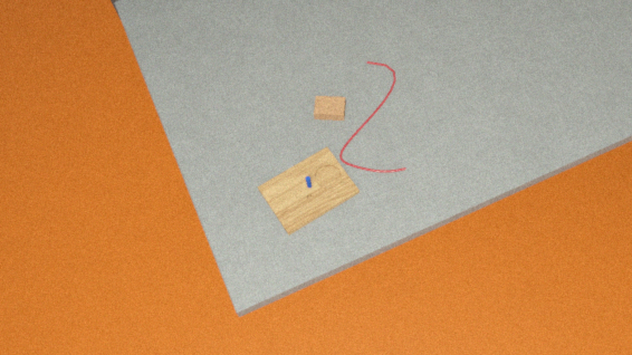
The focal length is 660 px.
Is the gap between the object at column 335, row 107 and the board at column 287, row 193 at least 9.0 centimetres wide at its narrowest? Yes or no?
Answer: no
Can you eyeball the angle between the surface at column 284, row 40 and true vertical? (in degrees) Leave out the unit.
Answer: 90
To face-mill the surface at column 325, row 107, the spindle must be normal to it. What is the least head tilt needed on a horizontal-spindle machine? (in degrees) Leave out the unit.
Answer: 89
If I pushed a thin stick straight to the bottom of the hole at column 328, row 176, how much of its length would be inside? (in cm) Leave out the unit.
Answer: 0.5
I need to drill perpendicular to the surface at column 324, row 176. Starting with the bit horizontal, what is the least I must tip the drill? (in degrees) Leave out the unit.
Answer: 90
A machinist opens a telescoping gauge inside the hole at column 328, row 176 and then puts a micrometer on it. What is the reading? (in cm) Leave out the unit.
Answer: 4.7
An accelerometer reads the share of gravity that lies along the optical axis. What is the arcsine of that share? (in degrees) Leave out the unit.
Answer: 62
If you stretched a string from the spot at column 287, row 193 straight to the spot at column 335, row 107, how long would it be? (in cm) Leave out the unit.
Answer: 18.7
